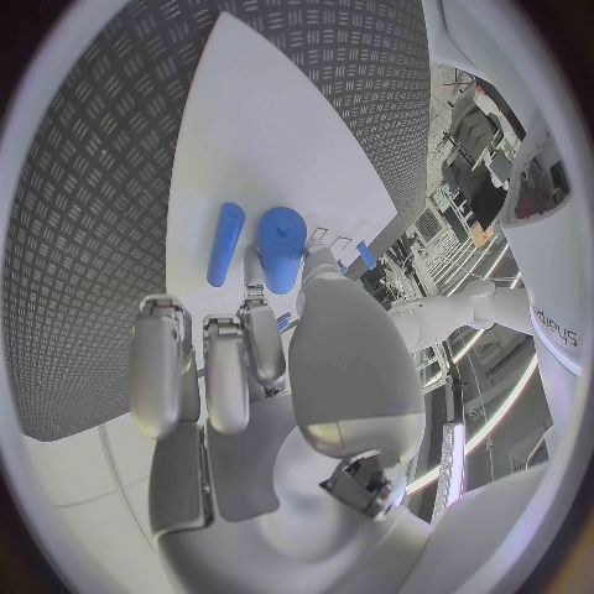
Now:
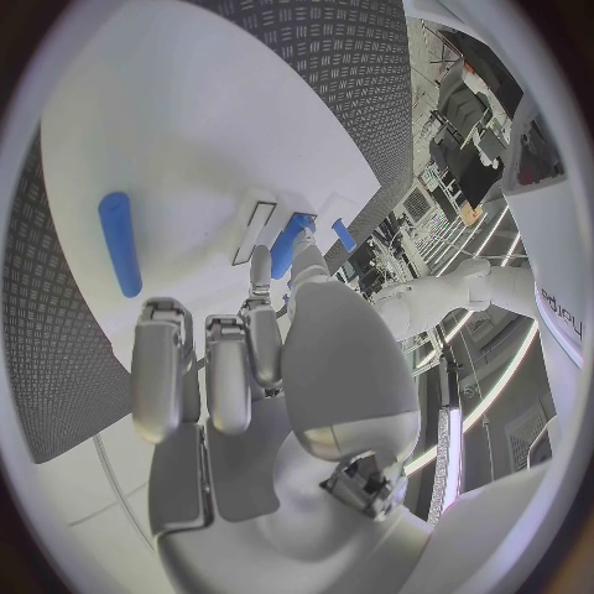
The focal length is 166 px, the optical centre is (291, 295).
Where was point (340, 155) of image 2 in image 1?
[366, 186]
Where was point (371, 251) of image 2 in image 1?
[382, 270]
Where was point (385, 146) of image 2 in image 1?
[403, 176]
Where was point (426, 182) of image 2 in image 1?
[437, 202]
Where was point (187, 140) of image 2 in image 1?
[257, 166]
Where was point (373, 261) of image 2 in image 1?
[383, 279]
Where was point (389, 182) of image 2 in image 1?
[402, 203]
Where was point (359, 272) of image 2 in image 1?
[369, 289]
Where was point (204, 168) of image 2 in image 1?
[266, 191]
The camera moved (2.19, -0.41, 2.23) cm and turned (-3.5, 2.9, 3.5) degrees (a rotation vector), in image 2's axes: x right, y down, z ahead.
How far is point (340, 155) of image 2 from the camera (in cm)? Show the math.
In image 1: (366, 186)
Lens distortion: too large to triangulate
Depth by eye ≈ 13.4 cm
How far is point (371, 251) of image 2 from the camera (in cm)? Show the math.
In image 1: (382, 270)
Lens distortion: too large to triangulate
Depth by eye ≈ 164.2 cm
